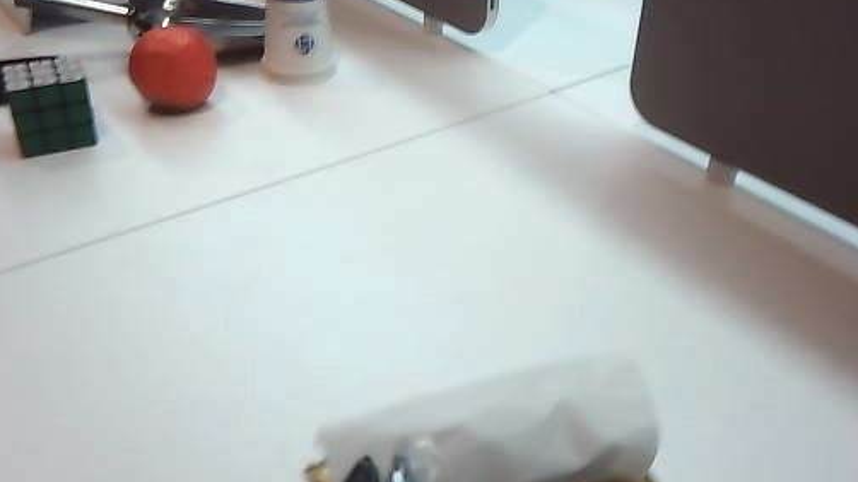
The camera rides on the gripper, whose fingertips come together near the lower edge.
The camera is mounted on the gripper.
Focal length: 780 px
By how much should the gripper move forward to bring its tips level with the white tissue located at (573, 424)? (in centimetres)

13.7 centimeters

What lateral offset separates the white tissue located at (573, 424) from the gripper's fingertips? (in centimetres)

right 4.9 centimeters

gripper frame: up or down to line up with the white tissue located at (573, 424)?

down

